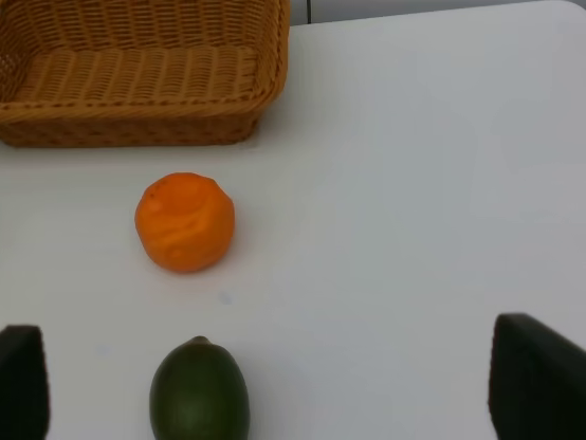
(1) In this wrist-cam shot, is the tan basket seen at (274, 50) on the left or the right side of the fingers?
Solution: right
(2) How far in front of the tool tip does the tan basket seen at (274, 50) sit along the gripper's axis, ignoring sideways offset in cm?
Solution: 43.9 cm
